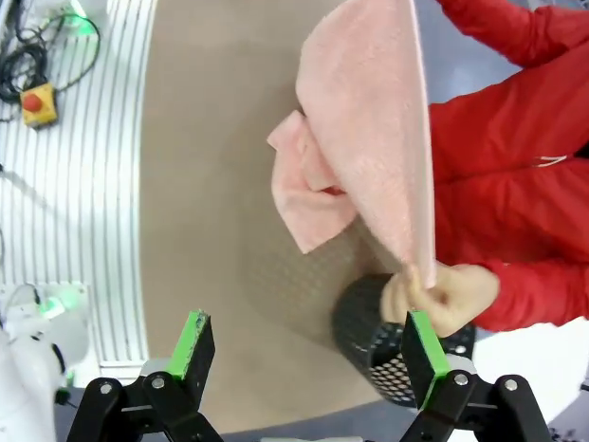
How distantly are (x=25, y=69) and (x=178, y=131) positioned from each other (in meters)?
0.49

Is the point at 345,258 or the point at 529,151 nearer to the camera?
the point at 529,151

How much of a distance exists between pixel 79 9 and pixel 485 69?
2545mm

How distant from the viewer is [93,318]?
0.65 metres

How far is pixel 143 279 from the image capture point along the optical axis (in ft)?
1.84

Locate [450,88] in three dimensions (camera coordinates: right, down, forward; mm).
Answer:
(1015, -872, 1981)

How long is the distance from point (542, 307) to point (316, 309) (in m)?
0.42

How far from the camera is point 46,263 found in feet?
2.01

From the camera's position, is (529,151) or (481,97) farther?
(481,97)

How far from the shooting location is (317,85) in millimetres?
520

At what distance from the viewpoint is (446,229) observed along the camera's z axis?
29.33 inches

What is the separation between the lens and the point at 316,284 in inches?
26.43

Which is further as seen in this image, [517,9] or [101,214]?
[101,214]

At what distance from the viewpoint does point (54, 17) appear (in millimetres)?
569

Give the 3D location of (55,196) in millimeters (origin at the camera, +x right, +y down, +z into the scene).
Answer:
(-526, -56, 628)

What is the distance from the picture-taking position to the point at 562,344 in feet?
3.38

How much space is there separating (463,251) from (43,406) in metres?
0.86

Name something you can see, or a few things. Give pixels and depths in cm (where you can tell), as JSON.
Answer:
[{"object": "basket", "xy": [390, 345]}, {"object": "towel", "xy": [372, 119], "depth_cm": 41.7}]
